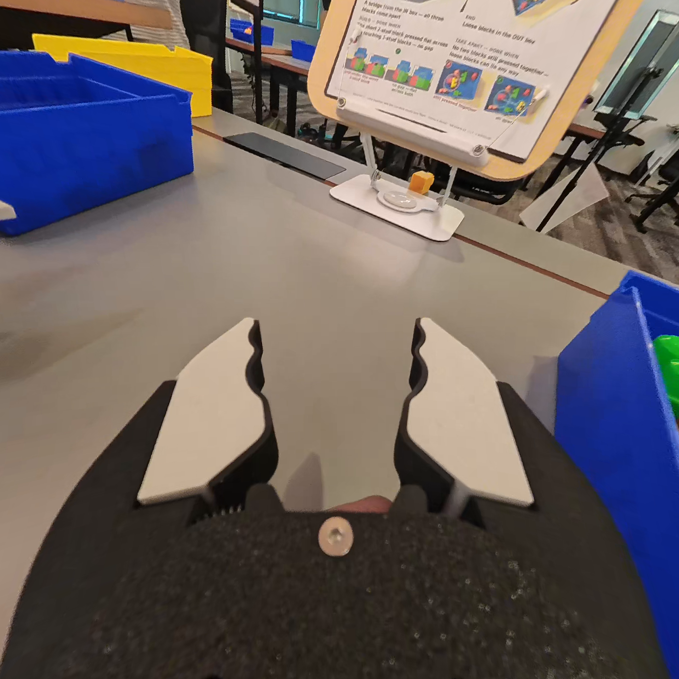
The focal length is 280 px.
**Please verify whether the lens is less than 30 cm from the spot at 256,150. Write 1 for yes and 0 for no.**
0

